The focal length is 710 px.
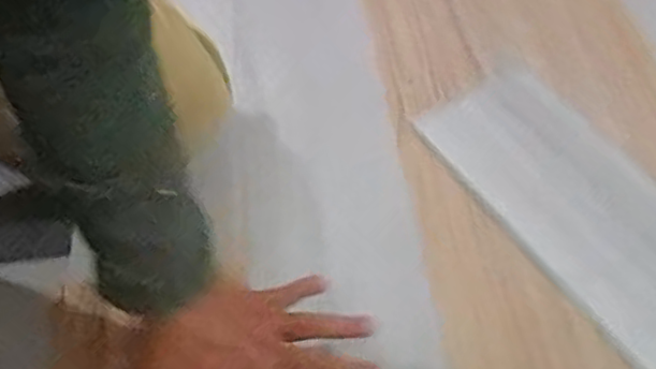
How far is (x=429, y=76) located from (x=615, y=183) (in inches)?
8.71

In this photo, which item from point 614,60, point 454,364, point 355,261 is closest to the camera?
point 454,364

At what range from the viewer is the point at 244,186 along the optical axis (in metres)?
0.626

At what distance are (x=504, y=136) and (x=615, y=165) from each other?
0.108m

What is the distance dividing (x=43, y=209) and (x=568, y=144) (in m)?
0.490

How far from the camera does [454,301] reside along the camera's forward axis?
0.583m

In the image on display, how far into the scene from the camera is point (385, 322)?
56.0 centimetres

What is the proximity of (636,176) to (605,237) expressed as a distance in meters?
0.080

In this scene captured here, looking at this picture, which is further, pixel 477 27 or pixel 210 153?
pixel 477 27

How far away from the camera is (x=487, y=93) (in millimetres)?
731

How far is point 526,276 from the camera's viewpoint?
59.8cm

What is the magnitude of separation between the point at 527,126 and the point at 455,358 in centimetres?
26.2

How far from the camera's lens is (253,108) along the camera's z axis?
0.728m

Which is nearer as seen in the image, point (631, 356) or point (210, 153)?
point (631, 356)

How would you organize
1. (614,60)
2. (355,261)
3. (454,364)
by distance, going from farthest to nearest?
(614,60) > (355,261) > (454,364)

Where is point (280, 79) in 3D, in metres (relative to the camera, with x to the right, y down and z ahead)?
(-0.048, -0.109, 0.758)

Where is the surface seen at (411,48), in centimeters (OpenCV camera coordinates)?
(9.4, -14.9, 79.0)

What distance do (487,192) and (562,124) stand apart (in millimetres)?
113

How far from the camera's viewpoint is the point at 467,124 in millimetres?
706

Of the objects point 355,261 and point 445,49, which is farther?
point 445,49

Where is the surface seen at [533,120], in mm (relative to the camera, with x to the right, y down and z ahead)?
(204, -63, 700)

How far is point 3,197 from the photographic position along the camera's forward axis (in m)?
0.655

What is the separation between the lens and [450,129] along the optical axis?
70.4cm
